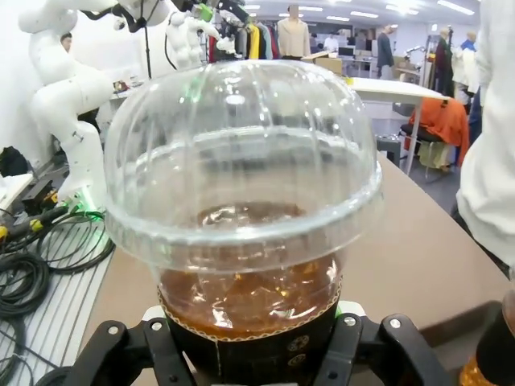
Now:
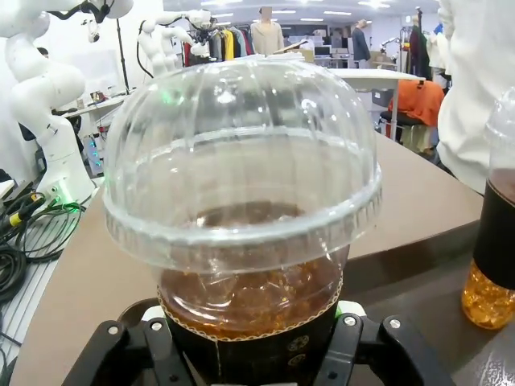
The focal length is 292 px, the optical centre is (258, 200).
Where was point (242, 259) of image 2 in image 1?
moved
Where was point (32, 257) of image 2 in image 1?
[54, 267]
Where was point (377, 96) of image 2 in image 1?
[398, 104]
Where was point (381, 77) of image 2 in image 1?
[406, 93]
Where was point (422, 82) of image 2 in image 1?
[445, 101]
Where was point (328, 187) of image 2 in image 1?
moved
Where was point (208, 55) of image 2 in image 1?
[233, 50]
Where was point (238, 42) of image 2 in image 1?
[264, 38]
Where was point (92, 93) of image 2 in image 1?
[115, 83]
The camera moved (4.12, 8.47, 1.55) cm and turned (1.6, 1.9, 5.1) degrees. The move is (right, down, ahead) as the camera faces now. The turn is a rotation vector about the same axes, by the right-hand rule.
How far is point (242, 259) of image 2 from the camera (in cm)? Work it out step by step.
Same point in image 1: it moved, so can't triangulate
Estimated depth ~ 7.3 cm
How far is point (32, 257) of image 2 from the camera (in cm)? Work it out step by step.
Same point in image 1: (54, 267)
Lens distortion: too large to triangulate
Estimated depth ~ 51.8 cm
